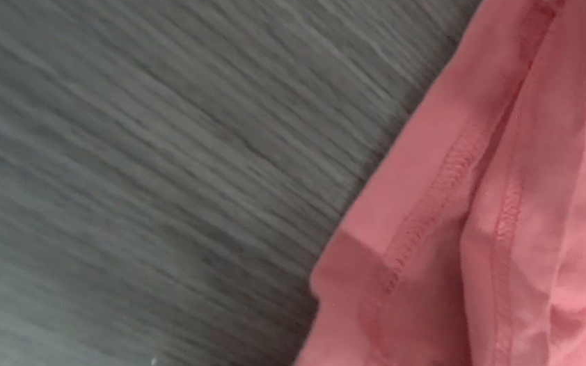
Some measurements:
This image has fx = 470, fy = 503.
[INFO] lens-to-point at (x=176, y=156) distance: 11.4 cm.
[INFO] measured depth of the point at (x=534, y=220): 11.2 cm.
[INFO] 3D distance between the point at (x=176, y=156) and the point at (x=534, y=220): 8.7 cm.
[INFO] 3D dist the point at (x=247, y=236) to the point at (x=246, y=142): 2.1 cm.
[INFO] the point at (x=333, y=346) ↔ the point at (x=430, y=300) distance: 2.9 cm.
